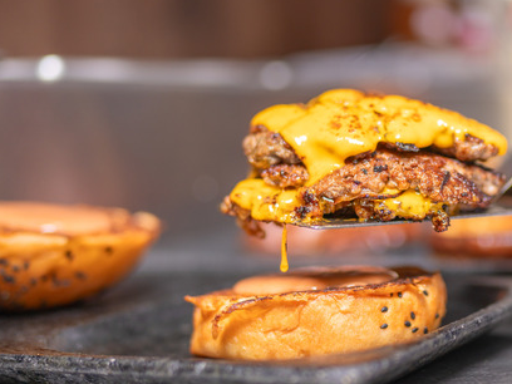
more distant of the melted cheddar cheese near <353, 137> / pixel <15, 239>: Pixel <15, 239>
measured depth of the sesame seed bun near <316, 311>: 481 mm
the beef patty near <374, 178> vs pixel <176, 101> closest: The beef patty near <374, 178>
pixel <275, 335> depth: 487 mm
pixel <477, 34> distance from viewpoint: 1309 mm
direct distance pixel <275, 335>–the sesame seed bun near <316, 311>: 19 mm
